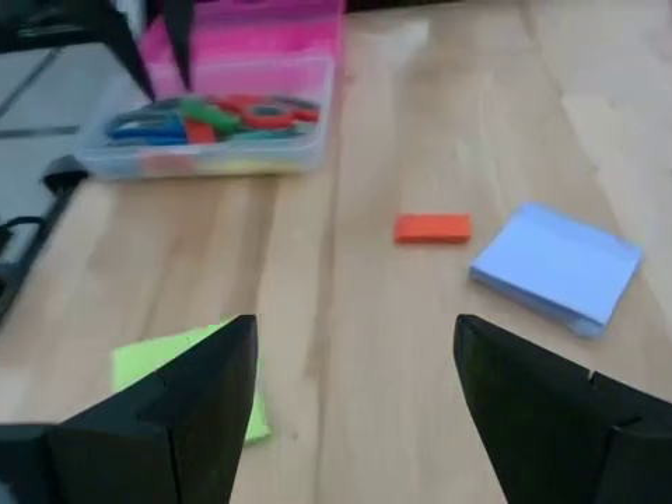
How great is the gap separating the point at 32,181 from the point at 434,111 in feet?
6.101

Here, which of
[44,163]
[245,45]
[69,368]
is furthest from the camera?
[44,163]

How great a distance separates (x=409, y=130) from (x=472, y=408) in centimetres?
32.3

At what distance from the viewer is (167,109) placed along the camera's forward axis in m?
0.411

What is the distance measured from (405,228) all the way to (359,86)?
19.7 cm

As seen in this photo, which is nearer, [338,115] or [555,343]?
[555,343]

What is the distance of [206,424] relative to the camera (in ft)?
0.227

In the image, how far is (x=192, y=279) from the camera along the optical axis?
12.19 inches

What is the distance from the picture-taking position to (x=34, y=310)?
0.305 meters

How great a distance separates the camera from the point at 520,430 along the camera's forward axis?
0.080m

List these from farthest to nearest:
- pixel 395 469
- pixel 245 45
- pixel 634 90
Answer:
pixel 245 45, pixel 634 90, pixel 395 469

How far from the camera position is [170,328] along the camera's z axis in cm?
28.5

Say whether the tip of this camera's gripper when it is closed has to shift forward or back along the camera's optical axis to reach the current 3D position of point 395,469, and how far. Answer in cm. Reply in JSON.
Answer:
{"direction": "forward", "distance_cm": 11.1}

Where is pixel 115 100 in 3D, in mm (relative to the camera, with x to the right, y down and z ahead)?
(-214, -147, 426)

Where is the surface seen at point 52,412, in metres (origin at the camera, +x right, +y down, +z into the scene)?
(-0.167, 0.095, 0.255)

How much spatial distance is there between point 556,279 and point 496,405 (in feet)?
0.693

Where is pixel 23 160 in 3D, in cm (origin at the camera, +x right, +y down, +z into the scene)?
(-132.4, -38.8, 183.4)

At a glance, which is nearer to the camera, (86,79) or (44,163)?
(44,163)

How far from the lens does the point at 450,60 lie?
453 millimetres

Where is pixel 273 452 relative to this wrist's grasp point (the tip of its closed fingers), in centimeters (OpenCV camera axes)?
(-3.7, 8.4, 12.1)

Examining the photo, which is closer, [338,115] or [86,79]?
[338,115]

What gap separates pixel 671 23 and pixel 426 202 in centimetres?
33.5

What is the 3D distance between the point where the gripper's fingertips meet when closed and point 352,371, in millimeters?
153

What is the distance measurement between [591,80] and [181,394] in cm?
45.3

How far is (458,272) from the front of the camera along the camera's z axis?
0.957 ft

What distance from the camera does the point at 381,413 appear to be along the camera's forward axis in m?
0.239

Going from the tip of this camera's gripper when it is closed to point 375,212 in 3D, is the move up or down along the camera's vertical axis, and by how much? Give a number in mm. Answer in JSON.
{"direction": "up", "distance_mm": 48}
